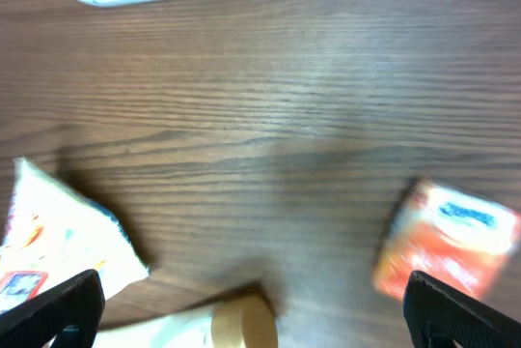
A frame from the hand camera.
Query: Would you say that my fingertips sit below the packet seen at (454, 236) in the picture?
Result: yep
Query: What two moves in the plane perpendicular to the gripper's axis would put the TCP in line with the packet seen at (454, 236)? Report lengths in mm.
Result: right 117 mm, down 37 mm
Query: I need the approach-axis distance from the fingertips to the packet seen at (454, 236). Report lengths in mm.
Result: approx. 78 mm
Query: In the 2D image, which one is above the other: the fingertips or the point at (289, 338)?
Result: the fingertips
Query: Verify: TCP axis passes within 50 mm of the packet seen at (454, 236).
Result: nope
